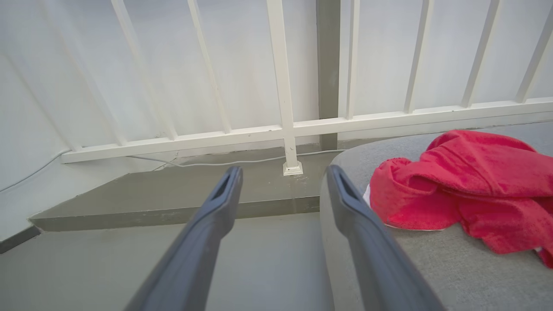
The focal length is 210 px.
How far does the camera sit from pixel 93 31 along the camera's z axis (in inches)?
30.00

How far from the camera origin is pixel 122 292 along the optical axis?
0.558 meters

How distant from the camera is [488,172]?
198 millimetres

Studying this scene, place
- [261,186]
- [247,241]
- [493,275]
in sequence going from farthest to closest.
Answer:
1. [261,186]
2. [247,241]
3. [493,275]

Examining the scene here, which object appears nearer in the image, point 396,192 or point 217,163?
point 396,192

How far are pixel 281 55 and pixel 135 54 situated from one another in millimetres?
413

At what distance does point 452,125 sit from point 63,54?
4.809 ft

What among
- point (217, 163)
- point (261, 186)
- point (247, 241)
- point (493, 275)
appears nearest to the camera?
point (493, 275)

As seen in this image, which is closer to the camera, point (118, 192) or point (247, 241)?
point (247, 241)

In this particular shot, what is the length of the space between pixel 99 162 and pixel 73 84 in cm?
31.9

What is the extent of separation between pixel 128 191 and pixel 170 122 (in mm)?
362

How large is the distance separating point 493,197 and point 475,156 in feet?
0.144

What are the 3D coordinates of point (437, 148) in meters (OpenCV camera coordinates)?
(0.187, -0.008, 0.239)

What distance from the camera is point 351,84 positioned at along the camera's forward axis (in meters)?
0.631

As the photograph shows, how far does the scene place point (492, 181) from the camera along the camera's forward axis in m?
0.192

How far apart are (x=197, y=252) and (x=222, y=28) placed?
88.0 centimetres

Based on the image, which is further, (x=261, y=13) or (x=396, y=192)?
(x=261, y=13)

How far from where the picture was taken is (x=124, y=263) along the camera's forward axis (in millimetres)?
634

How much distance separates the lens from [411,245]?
0.232 metres

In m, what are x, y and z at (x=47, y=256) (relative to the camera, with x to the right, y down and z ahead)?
(-0.804, 0.356, 0.689)

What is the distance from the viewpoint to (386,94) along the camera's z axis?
892 mm

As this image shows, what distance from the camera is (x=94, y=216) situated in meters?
0.738

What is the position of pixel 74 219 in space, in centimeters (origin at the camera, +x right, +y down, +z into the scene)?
(-74.8, 24.1, 75.1)
